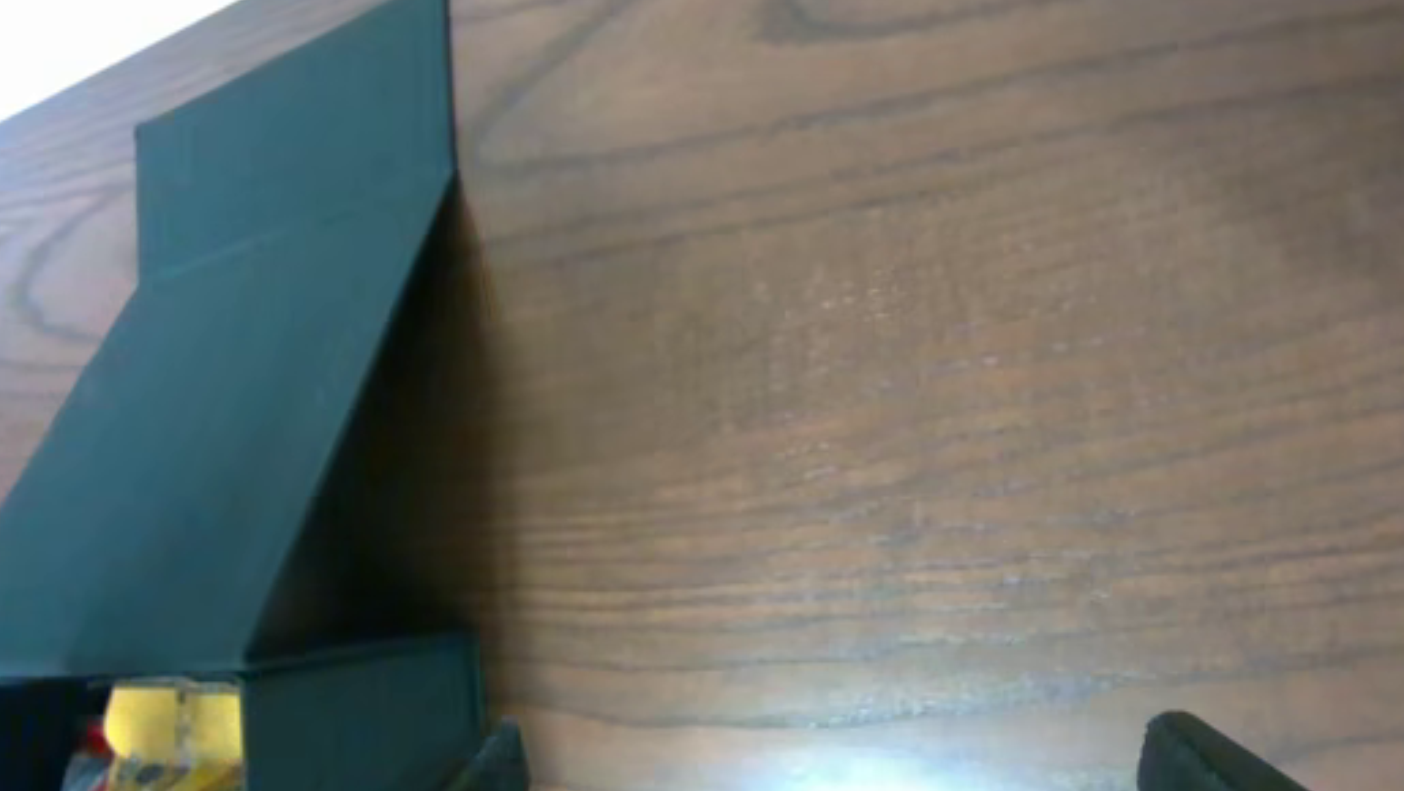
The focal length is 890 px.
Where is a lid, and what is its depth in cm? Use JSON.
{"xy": [115, 576], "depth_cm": 27.9}
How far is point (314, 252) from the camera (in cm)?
33.3
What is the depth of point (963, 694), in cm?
23.0
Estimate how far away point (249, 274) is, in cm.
35.0
